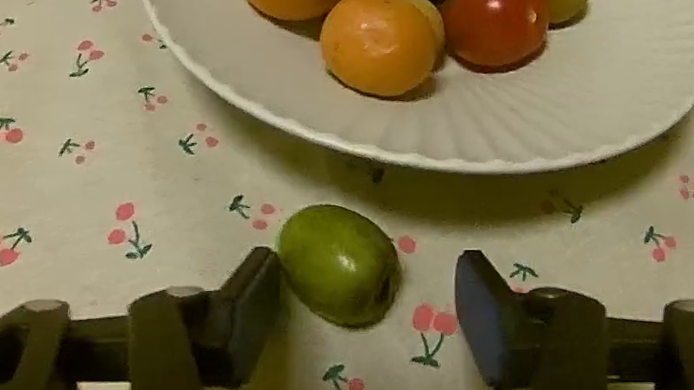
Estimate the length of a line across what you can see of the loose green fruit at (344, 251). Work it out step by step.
Physical size: about 2.7 cm
Edge pixels: (310, 311), (365, 216)
Apparent size = sqrt((365 - 310)^2 + (311 - 216)^2) = 110 px
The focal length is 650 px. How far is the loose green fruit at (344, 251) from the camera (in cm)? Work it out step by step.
Distance from the camera = focal length * physical size / apparent size = 650 * 2.7 / 110 = 16.0 cm
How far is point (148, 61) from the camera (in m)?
0.22
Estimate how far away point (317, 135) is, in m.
0.15
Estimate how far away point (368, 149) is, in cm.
15.2
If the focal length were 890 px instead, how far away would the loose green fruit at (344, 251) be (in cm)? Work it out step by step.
Distance from the camera = focal length * physical size / apparent size = 890 * 2.7 / 110 = 21.8 cm
